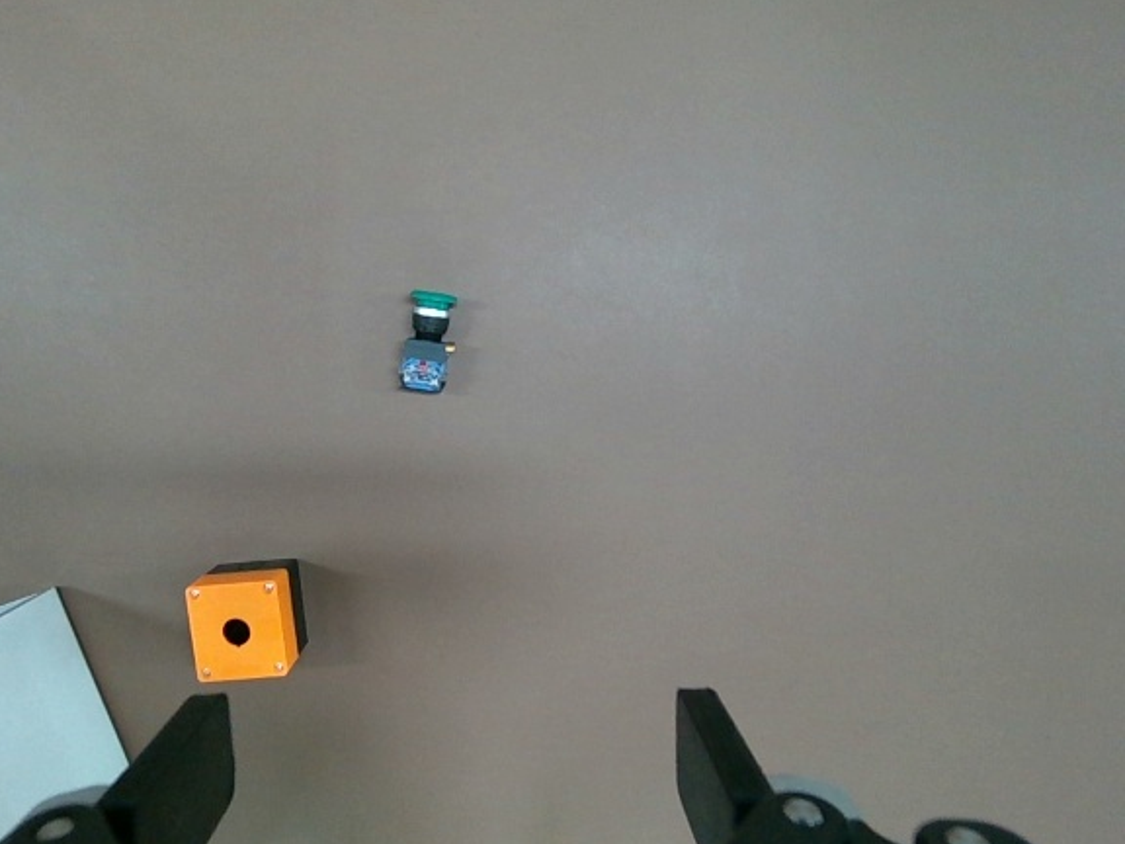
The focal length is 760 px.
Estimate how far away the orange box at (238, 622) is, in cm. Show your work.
Actual span: about 8.6 cm
Endpoints: (191, 628), (303, 614)
Span in the image = sqrt((303 - 191)^2 + (628 - 614)^2) = 113 px
Depth = focal length * actual span / span in the image = 760 * 8.6 / 113 = 57.8 cm
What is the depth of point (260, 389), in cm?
62.3
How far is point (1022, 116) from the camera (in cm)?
59.1
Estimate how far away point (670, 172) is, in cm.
59.9
